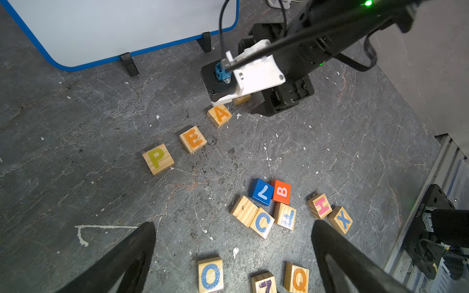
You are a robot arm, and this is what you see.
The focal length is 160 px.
Input: Lateral offset, tool tip to the wooden block located at [158, 159]? Use a full sentence.
Output: Lining my fingers up with the wooden block located at [158, 159] takes a sideways move of 10.0 cm to the left.
Input: How far ahead of the fingertips is the wooden block located at [158, 159], measured along the gripper's pointing direction? Use a full sentence.
Output: The gripper's remaining advance to be level with the wooden block located at [158, 159] is 12.3 cm.
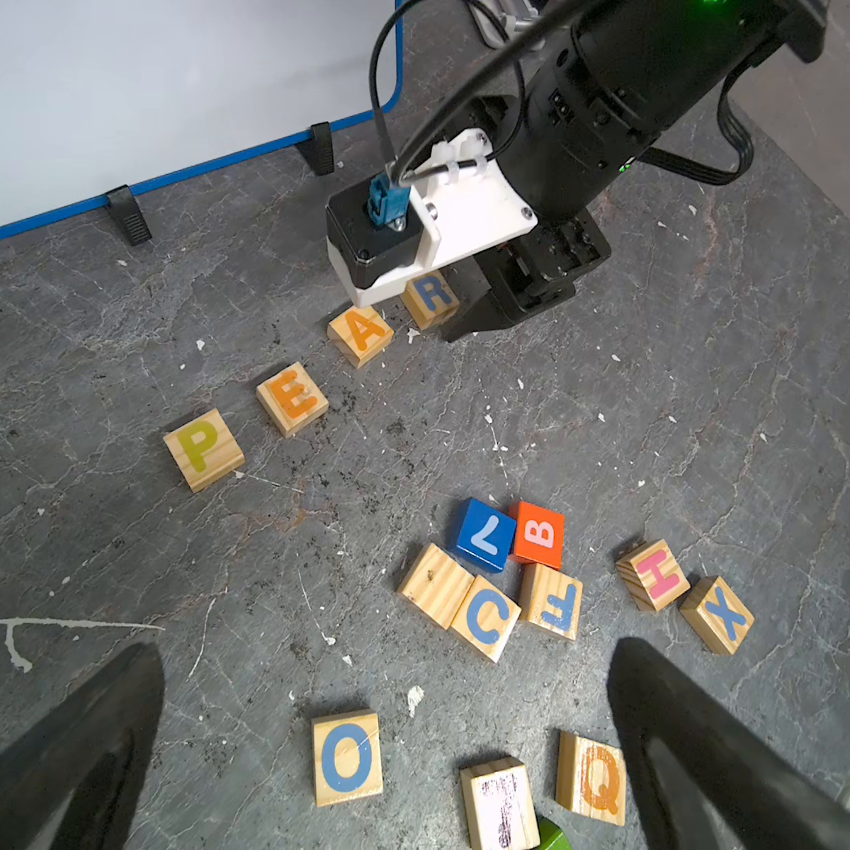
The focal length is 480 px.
Input: Lateral offset, tool tip to the wooden block located at [201, 444]? Use a full sentence.
Output: Lining my fingers up with the wooden block located at [201, 444] takes a sideways move of 9.6 cm to the left.
Input: How far ahead of the fingertips is the wooden block located at [201, 444], measured along the gripper's pointing direction? Use a full sentence.
Output: The gripper's remaining advance to be level with the wooden block located at [201, 444] is 14.9 cm.
